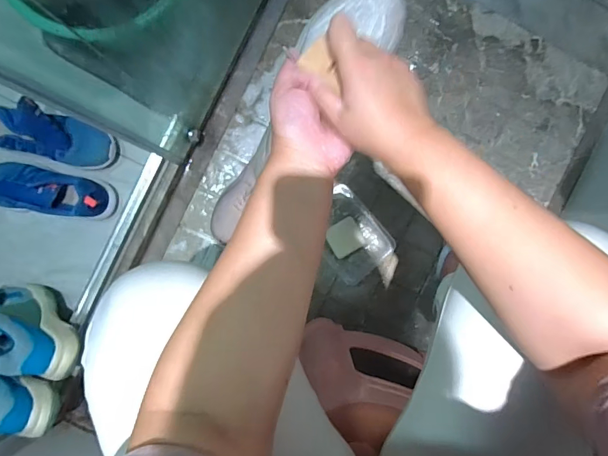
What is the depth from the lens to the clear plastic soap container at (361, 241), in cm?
87.6
